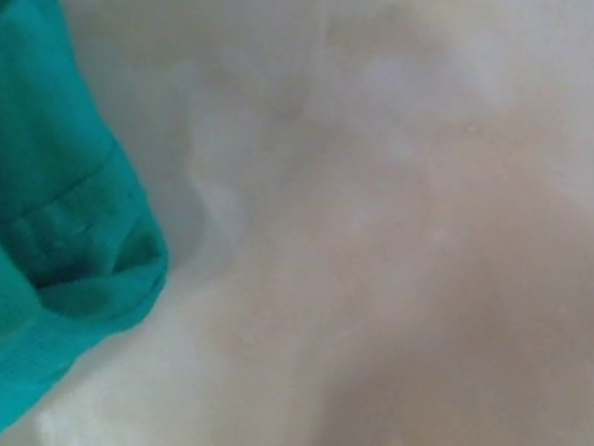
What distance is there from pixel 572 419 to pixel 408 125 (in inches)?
2.04

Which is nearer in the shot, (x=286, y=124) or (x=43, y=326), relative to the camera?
(x=43, y=326)

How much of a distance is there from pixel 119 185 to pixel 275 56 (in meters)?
0.03

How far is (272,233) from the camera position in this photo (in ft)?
0.31

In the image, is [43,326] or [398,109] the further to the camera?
[398,109]

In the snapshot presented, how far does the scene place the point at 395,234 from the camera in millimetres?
93

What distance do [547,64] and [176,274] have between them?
64 millimetres

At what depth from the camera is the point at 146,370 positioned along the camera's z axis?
9.5cm

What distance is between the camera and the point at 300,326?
0.307ft

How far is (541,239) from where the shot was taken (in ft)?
0.30

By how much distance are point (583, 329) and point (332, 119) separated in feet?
0.16

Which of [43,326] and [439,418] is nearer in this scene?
[43,326]

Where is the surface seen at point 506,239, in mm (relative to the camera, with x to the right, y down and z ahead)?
(32, 2, 92)

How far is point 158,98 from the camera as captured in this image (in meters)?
0.10

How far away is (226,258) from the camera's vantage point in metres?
0.09

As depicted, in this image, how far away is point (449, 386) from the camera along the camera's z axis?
9.2 centimetres

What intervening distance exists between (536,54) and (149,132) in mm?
58

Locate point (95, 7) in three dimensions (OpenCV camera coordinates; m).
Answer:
(-0.029, -0.031, 0.096)

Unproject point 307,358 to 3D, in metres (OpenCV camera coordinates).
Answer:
(0.002, 0.021, 0.093)

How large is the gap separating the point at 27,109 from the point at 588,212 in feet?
0.26

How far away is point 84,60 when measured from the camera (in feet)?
0.31
